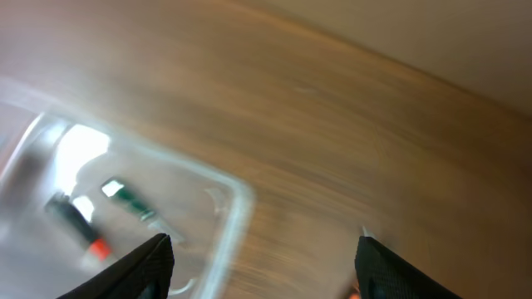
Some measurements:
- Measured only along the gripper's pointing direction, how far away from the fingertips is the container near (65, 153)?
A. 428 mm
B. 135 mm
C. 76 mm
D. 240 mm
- D
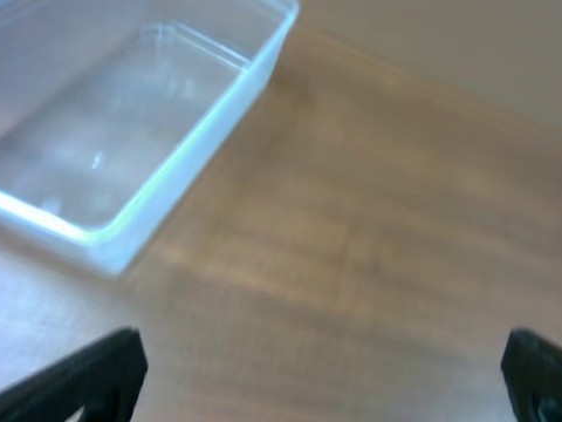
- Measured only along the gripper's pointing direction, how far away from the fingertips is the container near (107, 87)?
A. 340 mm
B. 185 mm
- A
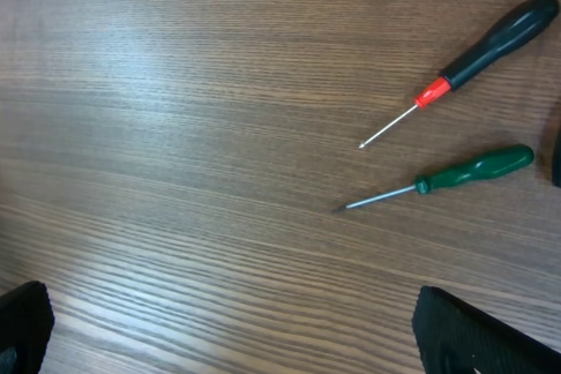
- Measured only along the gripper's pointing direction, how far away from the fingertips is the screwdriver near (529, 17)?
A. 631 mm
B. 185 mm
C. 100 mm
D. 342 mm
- B
